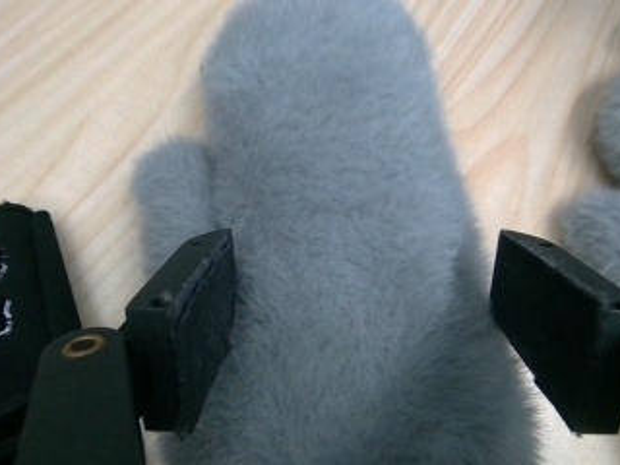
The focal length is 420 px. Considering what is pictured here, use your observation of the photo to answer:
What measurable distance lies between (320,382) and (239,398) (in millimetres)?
18

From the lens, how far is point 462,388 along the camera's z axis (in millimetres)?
94

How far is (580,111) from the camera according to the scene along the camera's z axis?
0.169m

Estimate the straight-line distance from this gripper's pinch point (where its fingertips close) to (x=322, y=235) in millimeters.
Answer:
13

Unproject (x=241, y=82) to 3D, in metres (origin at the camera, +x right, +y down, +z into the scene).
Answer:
(-0.024, -0.052, 0.146)

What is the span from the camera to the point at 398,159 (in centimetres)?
13.3

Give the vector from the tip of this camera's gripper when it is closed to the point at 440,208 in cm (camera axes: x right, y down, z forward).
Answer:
(2.5, -1.5, 1.2)

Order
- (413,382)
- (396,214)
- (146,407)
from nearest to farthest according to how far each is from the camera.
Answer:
(146,407)
(413,382)
(396,214)

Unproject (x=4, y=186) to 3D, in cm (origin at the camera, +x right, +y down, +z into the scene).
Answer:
(-10.3, -1.5, 14.5)

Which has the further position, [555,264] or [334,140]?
[334,140]

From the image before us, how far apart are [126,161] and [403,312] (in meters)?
0.109

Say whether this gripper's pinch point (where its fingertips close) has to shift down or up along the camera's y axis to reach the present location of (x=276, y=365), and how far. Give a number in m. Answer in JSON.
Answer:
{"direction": "down", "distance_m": 0.023}

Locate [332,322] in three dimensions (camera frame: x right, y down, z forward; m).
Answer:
(0.005, 0.021, 0.100)

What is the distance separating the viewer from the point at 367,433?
0.296 feet

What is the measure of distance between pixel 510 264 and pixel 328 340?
1.78 inches

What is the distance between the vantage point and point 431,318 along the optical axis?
103 mm

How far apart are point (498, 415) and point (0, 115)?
18.8cm

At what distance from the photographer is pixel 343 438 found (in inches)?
3.53

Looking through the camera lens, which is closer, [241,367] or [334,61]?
[241,367]

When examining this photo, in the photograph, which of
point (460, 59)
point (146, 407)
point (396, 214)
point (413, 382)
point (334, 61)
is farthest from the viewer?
point (460, 59)

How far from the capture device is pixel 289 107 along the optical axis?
139 mm

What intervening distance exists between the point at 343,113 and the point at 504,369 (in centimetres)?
9.1

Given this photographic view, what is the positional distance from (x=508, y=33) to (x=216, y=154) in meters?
0.145

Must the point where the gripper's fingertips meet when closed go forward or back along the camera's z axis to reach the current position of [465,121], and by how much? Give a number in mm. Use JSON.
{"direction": "forward", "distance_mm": 52}

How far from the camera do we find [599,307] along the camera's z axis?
0.067 metres

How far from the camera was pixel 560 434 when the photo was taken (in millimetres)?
97

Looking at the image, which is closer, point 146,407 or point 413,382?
point 146,407
